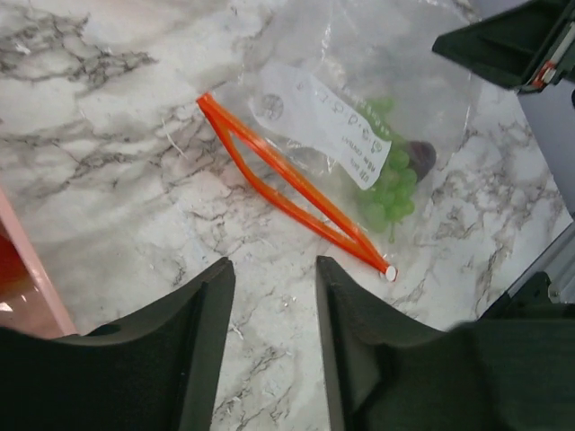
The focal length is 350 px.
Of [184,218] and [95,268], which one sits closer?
[95,268]

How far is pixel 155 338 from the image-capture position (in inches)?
2.59

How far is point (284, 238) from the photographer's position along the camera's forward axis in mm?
317

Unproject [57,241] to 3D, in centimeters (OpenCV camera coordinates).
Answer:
(-15.7, 1.5, 23.5)

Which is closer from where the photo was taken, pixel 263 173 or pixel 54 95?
pixel 54 95

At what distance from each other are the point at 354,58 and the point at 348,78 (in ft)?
0.10

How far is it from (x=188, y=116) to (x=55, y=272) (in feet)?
0.51

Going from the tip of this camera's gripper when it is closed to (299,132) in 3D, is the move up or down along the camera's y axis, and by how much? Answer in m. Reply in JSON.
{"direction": "up", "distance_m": 0.087}

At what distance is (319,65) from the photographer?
38.1cm

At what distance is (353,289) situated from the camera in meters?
0.10

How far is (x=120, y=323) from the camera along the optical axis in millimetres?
79

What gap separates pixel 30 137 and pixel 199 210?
124 mm

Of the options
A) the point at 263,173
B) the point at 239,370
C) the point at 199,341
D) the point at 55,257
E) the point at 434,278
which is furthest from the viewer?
the point at 434,278

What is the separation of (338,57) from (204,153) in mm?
206

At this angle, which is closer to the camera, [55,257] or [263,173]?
[55,257]

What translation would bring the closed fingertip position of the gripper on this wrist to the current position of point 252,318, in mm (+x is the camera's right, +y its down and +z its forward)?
(-25, 62, 140)

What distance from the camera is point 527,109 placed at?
0.60m

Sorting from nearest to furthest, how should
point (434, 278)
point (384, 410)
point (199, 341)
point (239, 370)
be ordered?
1. point (384, 410)
2. point (199, 341)
3. point (239, 370)
4. point (434, 278)

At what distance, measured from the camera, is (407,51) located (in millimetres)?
461

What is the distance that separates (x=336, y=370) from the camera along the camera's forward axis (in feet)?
0.27

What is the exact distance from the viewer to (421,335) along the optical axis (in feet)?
0.21

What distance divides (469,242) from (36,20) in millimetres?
486

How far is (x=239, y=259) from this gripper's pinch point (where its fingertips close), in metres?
0.15

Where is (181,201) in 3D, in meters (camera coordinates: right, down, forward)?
(-0.087, -0.015, 0.280)

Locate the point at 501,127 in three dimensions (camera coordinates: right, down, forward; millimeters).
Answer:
(323, -142, 535)

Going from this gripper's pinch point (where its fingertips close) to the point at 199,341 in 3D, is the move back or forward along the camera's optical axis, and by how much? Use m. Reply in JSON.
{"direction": "back", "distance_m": 0.061}

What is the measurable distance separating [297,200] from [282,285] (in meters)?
0.08
